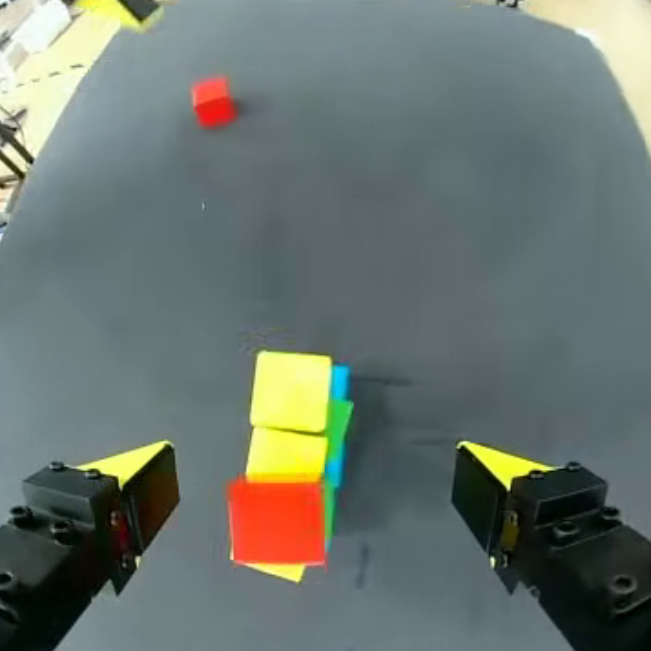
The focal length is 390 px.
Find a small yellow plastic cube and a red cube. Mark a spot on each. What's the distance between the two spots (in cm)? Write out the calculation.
Small yellow plastic cube: pixel (290, 385), depth ≈ 15.4 cm
Red cube: pixel (214, 106), depth ≈ 28.4 cm
Gap in the image plane ≈ 22.1 cm
Depth gap = 28.4 − 15.4 = 13.0 cm
Distance = √(gap in the image plane² + depth gap²) = √(22.1² + 13.0²) = 25.6 cm
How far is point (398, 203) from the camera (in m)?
0.275
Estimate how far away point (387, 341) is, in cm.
24.8
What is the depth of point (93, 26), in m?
1.519
